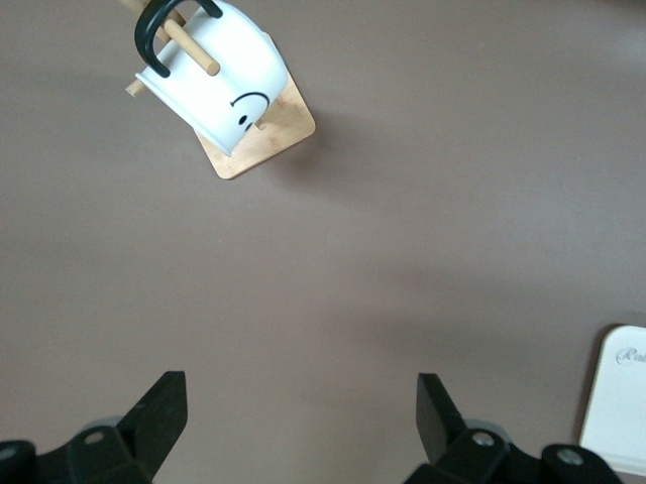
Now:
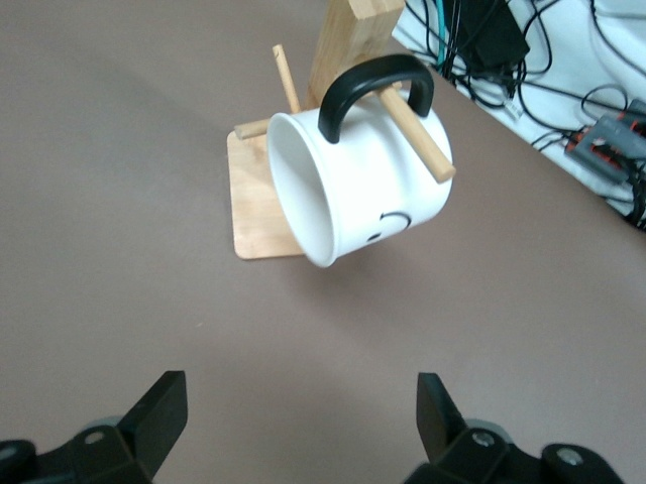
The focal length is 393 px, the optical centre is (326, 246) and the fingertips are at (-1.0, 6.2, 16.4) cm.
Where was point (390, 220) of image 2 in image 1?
[244, 102]
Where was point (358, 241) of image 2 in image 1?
[233, 129]
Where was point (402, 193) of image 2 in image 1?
[228, 82]
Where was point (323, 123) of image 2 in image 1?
[149, 66]
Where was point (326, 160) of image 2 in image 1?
[168, 91]
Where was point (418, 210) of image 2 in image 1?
[256, 85]
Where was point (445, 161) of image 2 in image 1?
[205, 61]
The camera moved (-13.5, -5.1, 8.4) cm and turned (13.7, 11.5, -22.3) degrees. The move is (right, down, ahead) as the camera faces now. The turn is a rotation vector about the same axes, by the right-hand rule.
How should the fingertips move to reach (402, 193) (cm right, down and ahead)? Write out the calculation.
Same point in image 1: (228, 82)
Lens distortion: small
Corrected for the turn = (228, 82) rotated by (-13.7, -11.5, 22.3) degrees = (204, 138)
Parallax in x = 204 − 402 = -198 px
Pixels from centre = 204 − 326 = -122 px
Depth = (focal length × move right − pixels from centre × move ahead) ÷ parallax = (393 × (-13.5) − (-122) × 8.4) ÷ (-198) = (-5305.5 − (-1024.8)) ÷ (-198) = -4280.7 ÷ (-198) = 21.6 cm
Right of the camera = (x − centre x) × depth ÷ focal length = (402 − 326) × 21.6 ÷ 393 = 4.2 cm
Down from the camera = (y − centre y) × depth ÷ focal length = (193 − 246) × 21.6 ÷ 393 = -2.9 cm
Offset = (right, down, depth) − fingertips = (4.2, -2.9, 21.6) − (-1.0, 6.2, 16.4) = (5.2, -9.1, 5.2) cm
Between the fingers? no
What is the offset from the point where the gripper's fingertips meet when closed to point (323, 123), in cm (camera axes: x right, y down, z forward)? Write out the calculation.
Same point in image 1: (149, 66)
Lens distortion: small
Corrected for the turn = (149, 66) rotated by (-13.7, -11.5, 22.3) degrees = (137, 91)
Parallax in x = 137 − 323 = -186 px
Pixels from centre = 137 − 326 = -189 px
Depth = (focal length × move right − pixels from centre × move ahead) ÷ parallax = (393 × (-13.5) − (-189) × 8.4) ÷ (-186) = (-5305.5 − (-1587.6)) ÷ (-186) = -3717.9 ÷ (-186) = 20.0 cm
Right of the camera = (x − centre x) × depth ÷ focal length = (323 − 326) × 20.0 ÷ 393 = -0.2 cm
Down from the camera = (y − centre y) × depth ÷ focal length = (123 − 246) × 20.0 ÷ 393 = -6.3 cm
Offset = (right, down, depth) − fingertips = (-0.2, -6.3, 20.0) − (-1.0, 6.2, 16.4) = (0.8, -12.5, 3.6) cm
Between the fingers? no
